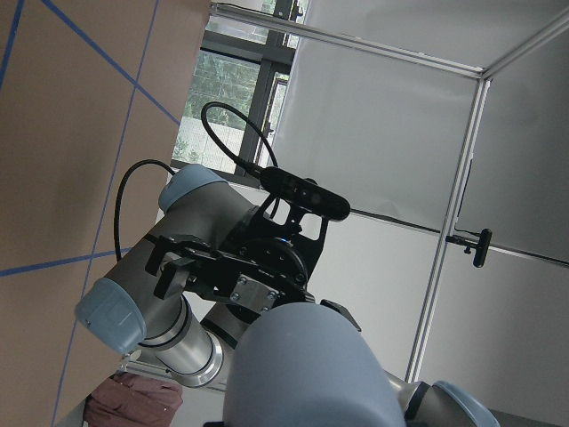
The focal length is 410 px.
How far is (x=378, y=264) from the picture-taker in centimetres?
241.5

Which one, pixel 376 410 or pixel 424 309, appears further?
pixel 424 309

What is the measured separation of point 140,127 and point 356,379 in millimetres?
971

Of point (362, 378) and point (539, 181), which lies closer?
point (362, 378)

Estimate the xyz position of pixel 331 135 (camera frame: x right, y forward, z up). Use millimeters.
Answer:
(290, 2566, 495)

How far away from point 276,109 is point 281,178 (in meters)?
2.506

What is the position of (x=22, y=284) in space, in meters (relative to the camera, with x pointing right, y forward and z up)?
(-0.433, 0.681, -0.114)

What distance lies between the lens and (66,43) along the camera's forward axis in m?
0.635

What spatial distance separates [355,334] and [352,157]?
96.43 inches

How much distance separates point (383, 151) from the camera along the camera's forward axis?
256.3 cm

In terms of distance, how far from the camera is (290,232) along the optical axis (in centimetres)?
39.9

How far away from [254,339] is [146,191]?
3.448ft

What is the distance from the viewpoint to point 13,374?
28.27 inches

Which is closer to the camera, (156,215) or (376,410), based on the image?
(376,410)

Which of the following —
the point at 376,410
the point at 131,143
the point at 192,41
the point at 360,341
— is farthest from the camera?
the point at 192,41

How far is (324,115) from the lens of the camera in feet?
8.424

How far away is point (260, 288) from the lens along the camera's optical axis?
30.7cm

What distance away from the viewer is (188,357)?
529 millimetres

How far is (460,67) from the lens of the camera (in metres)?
1.291

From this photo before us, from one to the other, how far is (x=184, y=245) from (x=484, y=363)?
265.9 cm

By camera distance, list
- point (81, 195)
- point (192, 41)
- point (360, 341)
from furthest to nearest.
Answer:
point (192, 41)
point (81, 195)
point (360, 341)

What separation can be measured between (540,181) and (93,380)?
8.668 ft

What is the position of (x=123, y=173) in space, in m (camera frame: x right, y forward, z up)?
(-0.378, 0.967, 0.099)
